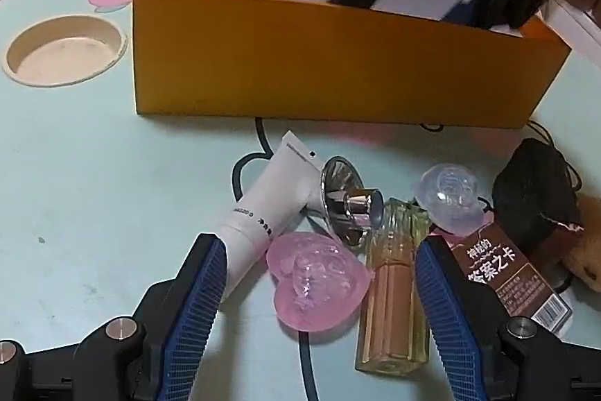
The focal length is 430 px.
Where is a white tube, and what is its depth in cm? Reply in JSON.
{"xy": [287, 184], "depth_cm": 16.5}
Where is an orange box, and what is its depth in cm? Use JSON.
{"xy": [237, 30], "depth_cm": 17.3}
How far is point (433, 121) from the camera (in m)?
0.238
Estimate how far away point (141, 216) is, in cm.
15.3
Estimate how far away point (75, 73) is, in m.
0.203
